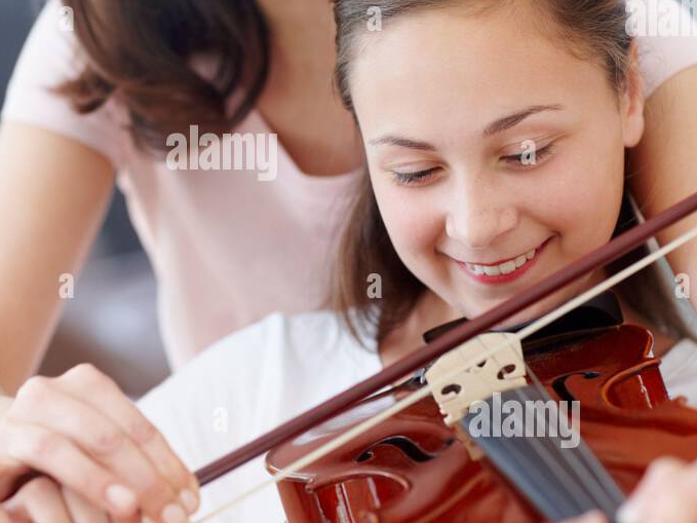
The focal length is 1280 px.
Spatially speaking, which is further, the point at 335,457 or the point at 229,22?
the point at 229,22

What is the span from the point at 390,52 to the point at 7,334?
0.41m

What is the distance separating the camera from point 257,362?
0.98 metres

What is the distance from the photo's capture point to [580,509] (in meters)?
0.59

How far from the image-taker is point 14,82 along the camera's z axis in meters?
1.07

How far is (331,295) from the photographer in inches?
40.3

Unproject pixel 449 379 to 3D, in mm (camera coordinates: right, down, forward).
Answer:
(57, 68, 747)

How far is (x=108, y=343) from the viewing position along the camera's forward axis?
238 centimetres

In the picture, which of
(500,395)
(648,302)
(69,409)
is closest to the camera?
(69,409)

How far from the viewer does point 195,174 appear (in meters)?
1.12

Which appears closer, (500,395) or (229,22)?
(500,395)

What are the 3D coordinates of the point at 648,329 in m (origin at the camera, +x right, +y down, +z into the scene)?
(0.20, 0.04, 0.88)

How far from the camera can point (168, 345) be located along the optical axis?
131 cm

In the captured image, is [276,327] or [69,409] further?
[276,327]

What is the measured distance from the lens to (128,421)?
0.61 m

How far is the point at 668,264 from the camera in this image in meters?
0.86

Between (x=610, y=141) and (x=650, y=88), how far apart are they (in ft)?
0.29

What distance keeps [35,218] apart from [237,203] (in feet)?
0.65

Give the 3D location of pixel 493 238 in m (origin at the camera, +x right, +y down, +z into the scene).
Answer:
(0.08, -0.01, 0.75)

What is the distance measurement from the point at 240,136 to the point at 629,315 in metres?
0.36

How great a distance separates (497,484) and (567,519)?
60 mm

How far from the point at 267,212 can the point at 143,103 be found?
0.16 m

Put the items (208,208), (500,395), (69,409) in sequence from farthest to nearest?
(208,208), (500,395), (69,409)
